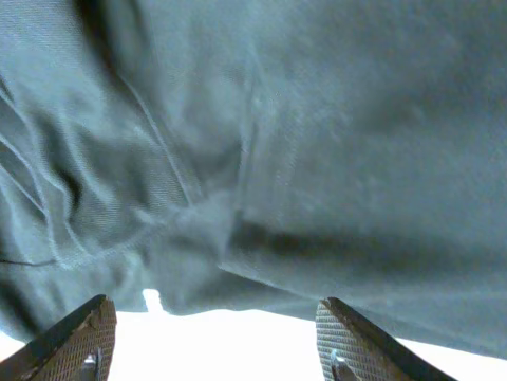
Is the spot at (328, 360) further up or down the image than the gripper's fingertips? In the image, the spot at (328, 360) appears further down.
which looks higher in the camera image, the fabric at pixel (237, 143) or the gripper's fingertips The fabric at pixel (237, 143) is higher in the camera image.
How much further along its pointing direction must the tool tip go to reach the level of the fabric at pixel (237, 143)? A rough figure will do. Looks like 0.10 meters.
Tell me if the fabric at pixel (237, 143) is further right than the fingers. yes
